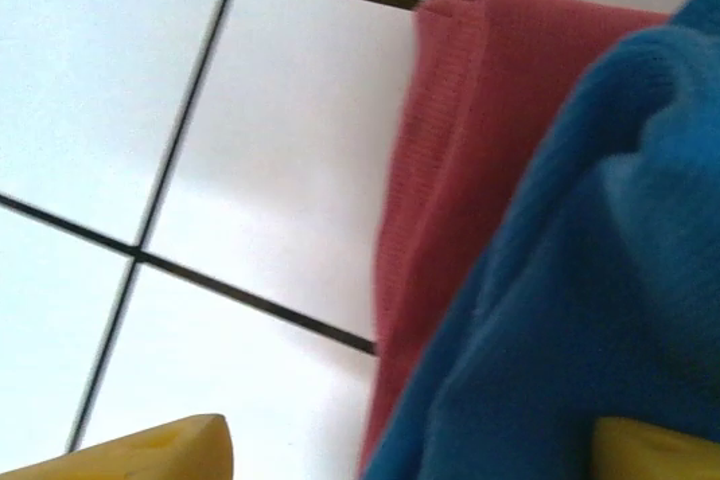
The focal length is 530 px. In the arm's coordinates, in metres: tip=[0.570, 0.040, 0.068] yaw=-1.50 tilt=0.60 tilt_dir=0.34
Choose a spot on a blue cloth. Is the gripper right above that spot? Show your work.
Blue cloth: pixel (673, 261)
Going straight down, the gripper lands at: (409, 442)
Offset right in the picture ≈ 0.038 m
Offset up in the picture ≈ 0.029 m
Picture right, in the arm's axes = (cos(yaw), sin(yaw)) = (cos(-1.50), sin(-1.50)) = (0.071, -0.997)
Picture up, in the arm's axes = (-sin(yaw), cos(yaw)) = (0.997, 0.071)
Move = offset right × picture right + offset up × picture up = 0.038 × (0.071, -0.997) + 0.029 × (0.997, 0.071) = (0.032, -0.036) m
New position = tip + move = (0.570, 0.040) + (0.032, -0.036) = (0.602, 0.004) m
Length of the move = √(0.032² + (-0.036)²) = 0.048 m
Lined up (within 0.02 m)? 0.048 ≥ 0.02, so no
